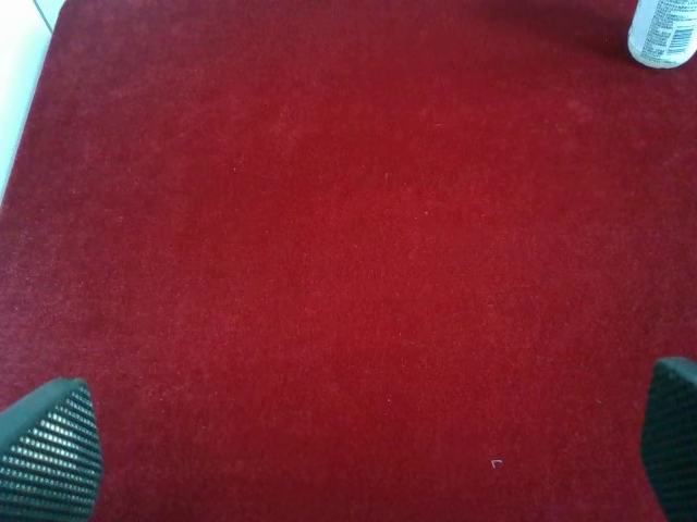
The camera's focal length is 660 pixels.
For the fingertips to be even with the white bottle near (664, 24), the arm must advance 38.1 centimeters.
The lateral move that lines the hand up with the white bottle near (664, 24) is 21.4 centimeters to the right.
